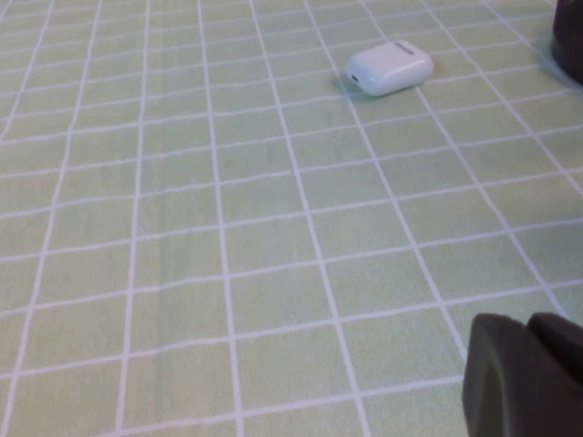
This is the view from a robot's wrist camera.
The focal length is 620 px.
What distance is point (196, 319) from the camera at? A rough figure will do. 29 centimeters
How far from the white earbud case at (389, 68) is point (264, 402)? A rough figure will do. 26 centimeters
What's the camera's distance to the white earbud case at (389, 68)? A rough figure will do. 42 centimeters
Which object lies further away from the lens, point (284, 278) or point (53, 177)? point (53, 177)
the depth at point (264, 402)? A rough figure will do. 26 centimeters
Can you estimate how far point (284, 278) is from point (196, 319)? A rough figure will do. 5 centimeters
